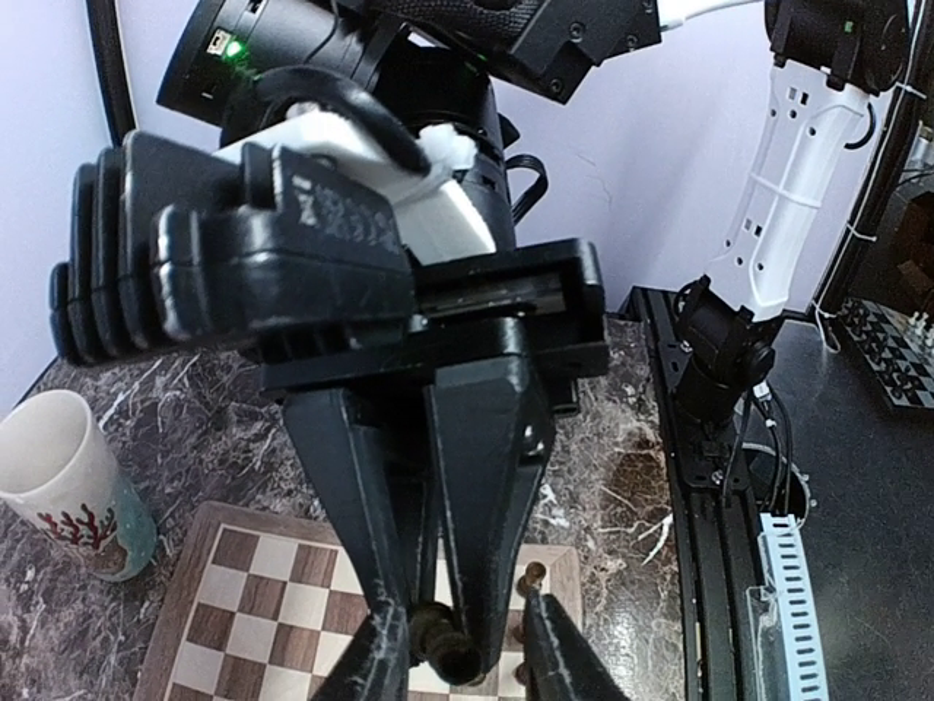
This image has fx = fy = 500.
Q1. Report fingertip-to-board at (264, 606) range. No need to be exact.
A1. Approximately 26 centimetres.

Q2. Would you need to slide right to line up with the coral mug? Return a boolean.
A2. False

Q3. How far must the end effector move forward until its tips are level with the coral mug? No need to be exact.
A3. Approximately 12 centimetres.

